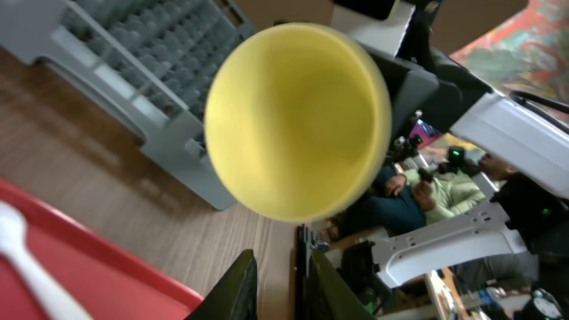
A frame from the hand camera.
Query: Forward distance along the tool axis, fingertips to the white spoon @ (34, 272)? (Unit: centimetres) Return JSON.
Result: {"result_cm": 10.6}
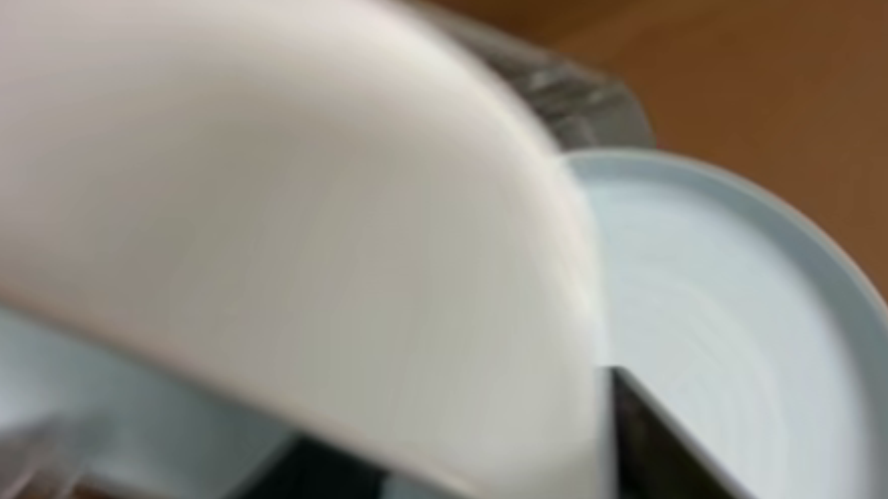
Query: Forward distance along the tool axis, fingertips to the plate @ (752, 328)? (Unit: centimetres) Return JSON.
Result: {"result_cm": 9.9}
